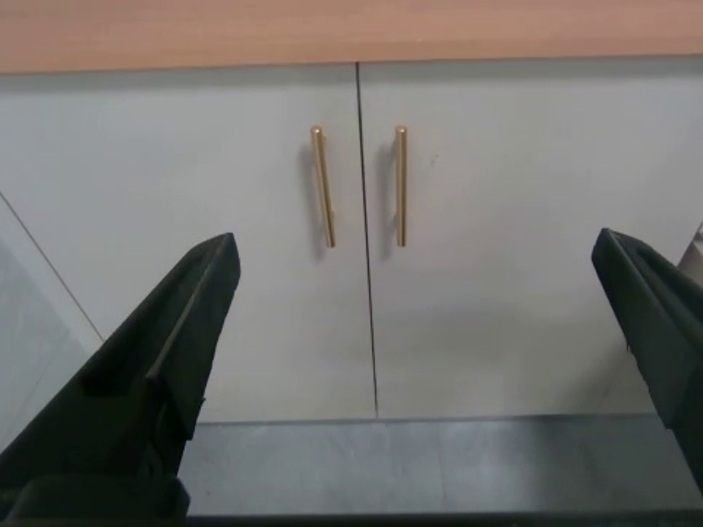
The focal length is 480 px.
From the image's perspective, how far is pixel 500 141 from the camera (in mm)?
445

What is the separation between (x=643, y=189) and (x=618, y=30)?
0.187m

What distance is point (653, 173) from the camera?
0.468m

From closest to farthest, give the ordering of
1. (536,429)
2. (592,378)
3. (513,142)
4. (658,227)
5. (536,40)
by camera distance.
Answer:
1. (536,40)
2. (513,142)
3. (658,227)
4. (592,378)
5. (536,429)

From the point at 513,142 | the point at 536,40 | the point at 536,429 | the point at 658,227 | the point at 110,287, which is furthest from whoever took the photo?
the point at 536,429

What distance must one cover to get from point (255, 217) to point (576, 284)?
405 mm

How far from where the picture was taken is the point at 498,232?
53.2 cm

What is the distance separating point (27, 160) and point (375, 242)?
14.02 inches

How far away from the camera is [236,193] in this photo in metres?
0.498

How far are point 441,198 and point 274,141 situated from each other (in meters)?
0.179

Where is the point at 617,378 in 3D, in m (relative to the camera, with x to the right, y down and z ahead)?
(0.431, 0.187, 0.740)

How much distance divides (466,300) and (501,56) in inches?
12.93

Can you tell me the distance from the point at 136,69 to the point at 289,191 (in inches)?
6.58

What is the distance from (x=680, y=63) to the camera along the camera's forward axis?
382 mm

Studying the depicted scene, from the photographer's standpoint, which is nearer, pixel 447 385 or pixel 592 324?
pixel 592 324

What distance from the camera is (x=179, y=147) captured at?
1.509 feet

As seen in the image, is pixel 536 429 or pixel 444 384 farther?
pixel 536 429

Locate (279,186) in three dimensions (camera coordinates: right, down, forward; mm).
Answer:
(-73, -78, 490)

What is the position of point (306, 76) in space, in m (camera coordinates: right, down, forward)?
(-0.037, -0.156, 0.402)

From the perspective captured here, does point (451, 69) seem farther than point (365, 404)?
No

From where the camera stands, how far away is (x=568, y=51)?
36.5 cm

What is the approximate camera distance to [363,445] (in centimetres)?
90.1

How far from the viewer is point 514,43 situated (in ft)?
1.188
